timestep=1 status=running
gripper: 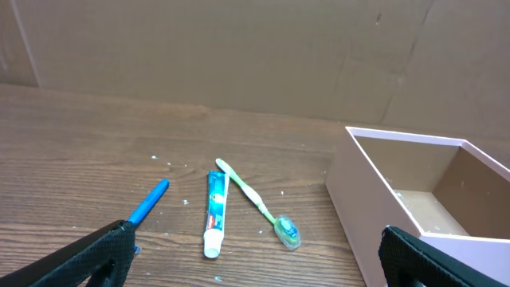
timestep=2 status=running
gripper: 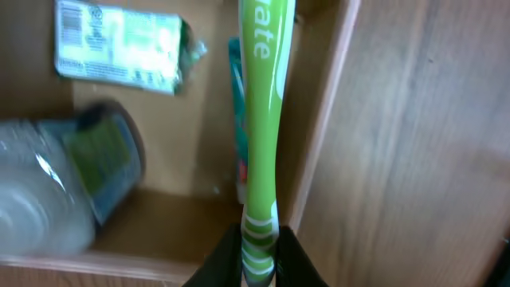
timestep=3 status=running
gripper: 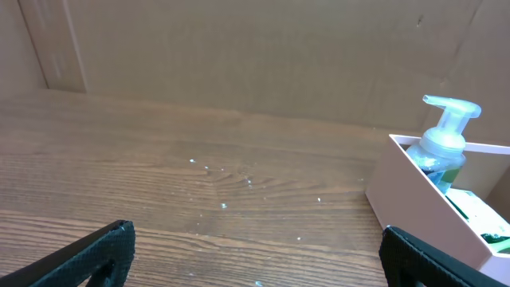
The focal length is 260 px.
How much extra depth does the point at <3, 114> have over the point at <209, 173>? 94 mm
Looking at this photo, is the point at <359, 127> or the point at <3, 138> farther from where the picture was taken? The point at <359, 127>
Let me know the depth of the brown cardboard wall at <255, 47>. 550 mm
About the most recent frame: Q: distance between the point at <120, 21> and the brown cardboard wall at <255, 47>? 289 mm
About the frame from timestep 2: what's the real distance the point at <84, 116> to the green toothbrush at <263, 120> 169 mm
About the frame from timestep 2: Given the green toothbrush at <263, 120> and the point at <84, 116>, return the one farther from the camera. The point at <84, 116>
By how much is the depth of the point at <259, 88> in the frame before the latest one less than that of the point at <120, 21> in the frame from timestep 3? 464 mm
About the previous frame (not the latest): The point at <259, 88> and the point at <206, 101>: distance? 165 mm
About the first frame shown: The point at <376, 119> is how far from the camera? 653 mm
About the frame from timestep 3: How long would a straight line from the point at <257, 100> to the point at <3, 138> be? 471 mm
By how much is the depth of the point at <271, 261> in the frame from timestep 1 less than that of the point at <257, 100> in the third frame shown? 330 mm
